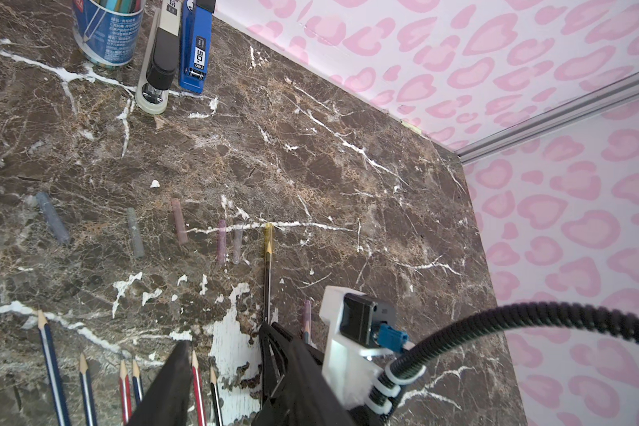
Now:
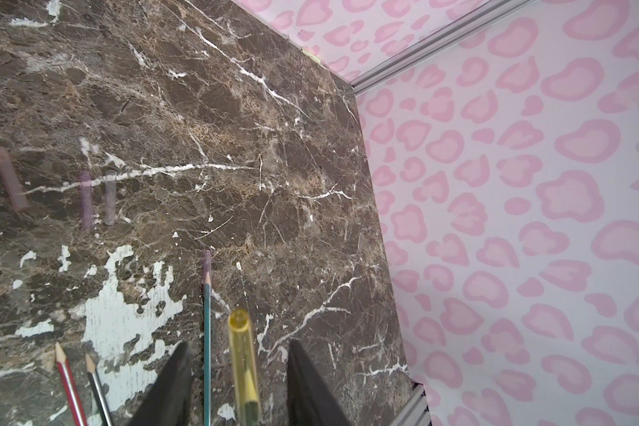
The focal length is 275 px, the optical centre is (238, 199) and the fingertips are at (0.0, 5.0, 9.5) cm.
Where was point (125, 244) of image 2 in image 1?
[244, 282]
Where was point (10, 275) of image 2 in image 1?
[171, 290]
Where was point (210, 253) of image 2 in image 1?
[310, 304]
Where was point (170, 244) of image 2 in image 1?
[277, 288]
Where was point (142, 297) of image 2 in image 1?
[253, 330]
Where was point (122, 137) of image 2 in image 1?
[248, 196]
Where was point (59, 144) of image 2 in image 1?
[208, 199]
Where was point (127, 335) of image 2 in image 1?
[240, 361]
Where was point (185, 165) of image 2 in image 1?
[293, 222]
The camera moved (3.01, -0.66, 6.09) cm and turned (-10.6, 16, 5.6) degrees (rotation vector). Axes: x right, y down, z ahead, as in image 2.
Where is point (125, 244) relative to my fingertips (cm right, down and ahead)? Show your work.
In image 1: (244, 282)
Lens distortion: small
With the camera's turn undone = (244, 282) rotated by (10.6, -16, -5.6) degrees = (172, 233)
Parallax in x = 172 - 125 = 47 px
Pixels from centre = 172 - 238 = -66 px
Depth = (focal length · move right - pixels from centre · move ahead) / parallax = (275 · 3.01 - (-66) · 6.09) / 47 = (827.75 - (-401.94)) / 47 = 1229.69 / 47 = 26.2 cm
Right of the camera ≈ -10.8 cm
Down from the camera ≈ 4.0 cm
From the fingertips = (right, down, depth) - fingertips = (-10.8, 4.0, 26.2) - (0.0, 5.0, 9.5) = (-10.8, -1.0, 16.7) cm
Would the fingertips close on that exact spot? no
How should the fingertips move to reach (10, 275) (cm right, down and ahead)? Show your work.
In image 1: (171, 290)
Lens distortion: small
With the camera's turn undone = (171, 290) rotated by (10.6, -16, -5.6) degrees = (95, 253)
Parallax in x = 95 - 10 = 85 px
Pixels from centre = 95 - 238 = -143 px
Depth = (focal length · move right - pixels from centre · move ahead) / parallax = (275 · 3.01 - (-143) · 6.09) / 85 = (827.75 - (-870.87)) / 85 = 1698.62 / 85 = 20.0 cm
Right of the camera ≈ -16.6 cm
Down from the camera ≈ 5.2 cm
From the fingertips = (right, down, depth) - fingertips = (-16.6, 5.2, 20.0) - (0.0, 5.0, 9.5) = (-16.6, 0.2, 10.5) cm
Would the fingertips close on that exact spot? no
